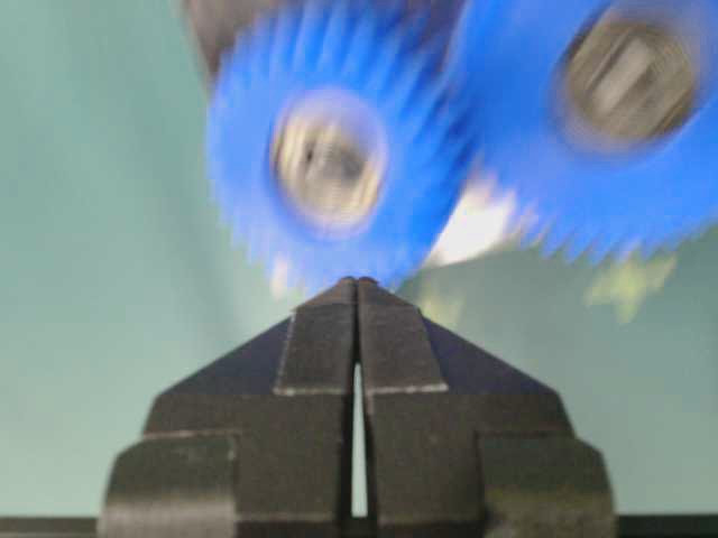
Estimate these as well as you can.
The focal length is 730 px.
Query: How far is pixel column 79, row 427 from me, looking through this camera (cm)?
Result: 32.3 cm
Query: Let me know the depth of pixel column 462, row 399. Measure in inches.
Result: 3.6 in
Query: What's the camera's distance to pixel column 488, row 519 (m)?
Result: 0.078 m
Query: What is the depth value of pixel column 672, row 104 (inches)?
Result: 6.5 in
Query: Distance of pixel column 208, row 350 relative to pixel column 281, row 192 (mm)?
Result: 138 mm
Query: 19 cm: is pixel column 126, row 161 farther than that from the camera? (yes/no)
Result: yes
